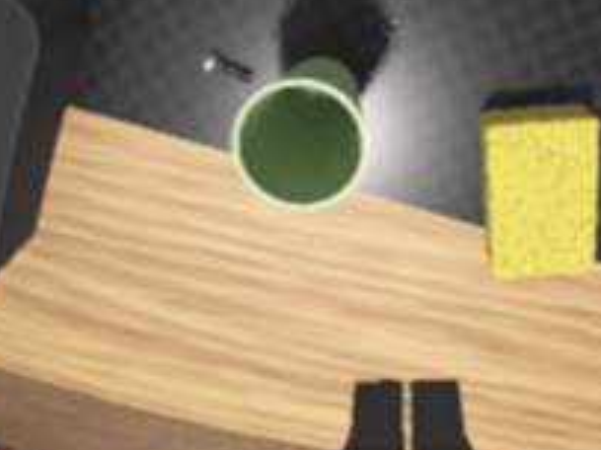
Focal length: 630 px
Depth reading at the cup at x=303, y=137? A rough figure will do. Tell me briefly.
Answer: Estimated at 0.41 m.
Is the sponge at x=540, y=187 at less than 0.3 m from the camera? Answer yes or no.
Answer: No.
If I'm looking through this camera, how far away is the surface at x=19, y=300? A rough figure will do. Tell me briefly.
Answer: 0.53 m, roughly.
Say whether the surface at x=176, y=149 sits closer to the lens than the surface at x=504, y=173 does. Answer yes or no.
Answer: No.
